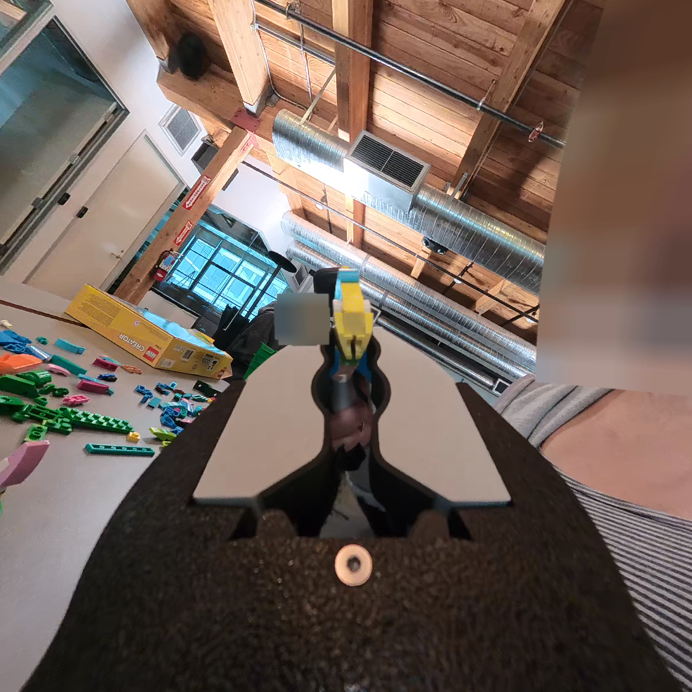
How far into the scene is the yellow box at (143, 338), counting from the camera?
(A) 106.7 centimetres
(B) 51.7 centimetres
(B) 51.7 centimetres
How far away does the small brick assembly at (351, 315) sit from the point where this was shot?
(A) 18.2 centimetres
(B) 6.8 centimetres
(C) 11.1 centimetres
(C) 11.1 centimetres
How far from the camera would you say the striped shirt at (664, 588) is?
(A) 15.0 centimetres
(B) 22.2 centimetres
(A) 15.0 centimetres
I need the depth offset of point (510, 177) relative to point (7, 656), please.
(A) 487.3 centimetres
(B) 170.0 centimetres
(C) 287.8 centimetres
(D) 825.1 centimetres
(C) 287.8 centimetres
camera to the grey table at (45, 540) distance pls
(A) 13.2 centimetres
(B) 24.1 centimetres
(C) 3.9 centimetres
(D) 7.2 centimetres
(A) 13.2 centimetres
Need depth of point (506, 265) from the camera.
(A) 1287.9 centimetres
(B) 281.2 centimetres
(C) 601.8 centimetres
(B) 281.2 centimetres
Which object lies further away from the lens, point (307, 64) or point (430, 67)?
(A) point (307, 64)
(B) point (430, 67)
(A) point (307, 64)
